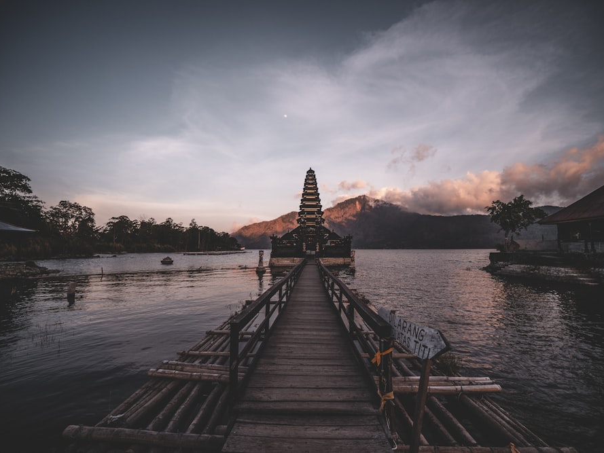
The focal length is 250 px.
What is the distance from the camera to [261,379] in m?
4.73

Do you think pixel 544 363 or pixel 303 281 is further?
pixel 303 281

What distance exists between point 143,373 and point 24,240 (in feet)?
175

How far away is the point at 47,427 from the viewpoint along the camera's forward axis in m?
5.36

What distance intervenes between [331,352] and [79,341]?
10917mm

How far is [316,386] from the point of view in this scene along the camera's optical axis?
447cm

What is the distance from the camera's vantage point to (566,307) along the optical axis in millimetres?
15914

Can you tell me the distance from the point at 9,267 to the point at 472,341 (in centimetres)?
4291

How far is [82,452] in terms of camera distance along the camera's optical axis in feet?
11.7

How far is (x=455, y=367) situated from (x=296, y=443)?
5.47m

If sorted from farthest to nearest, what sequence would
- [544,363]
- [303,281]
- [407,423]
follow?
[303,281]
[544,363]
[407,423]

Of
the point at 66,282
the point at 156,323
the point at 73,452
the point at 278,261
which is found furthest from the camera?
the point at 278,261

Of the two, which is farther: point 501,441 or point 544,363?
point 544,363

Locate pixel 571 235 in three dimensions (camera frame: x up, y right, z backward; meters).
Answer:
(-1.10, 31.25, -27.85)

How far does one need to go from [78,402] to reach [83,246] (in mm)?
87503

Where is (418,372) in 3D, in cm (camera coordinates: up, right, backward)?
(-365, 292, -614)

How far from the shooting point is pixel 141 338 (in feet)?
35.8

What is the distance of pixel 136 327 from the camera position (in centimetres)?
1250

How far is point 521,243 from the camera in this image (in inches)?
1376

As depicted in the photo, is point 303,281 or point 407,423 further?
point 303,281

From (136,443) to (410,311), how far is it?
1596 cm

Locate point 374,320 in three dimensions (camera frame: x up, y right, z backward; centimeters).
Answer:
(-156, 122, -411)

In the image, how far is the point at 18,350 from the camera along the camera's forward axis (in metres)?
9.69
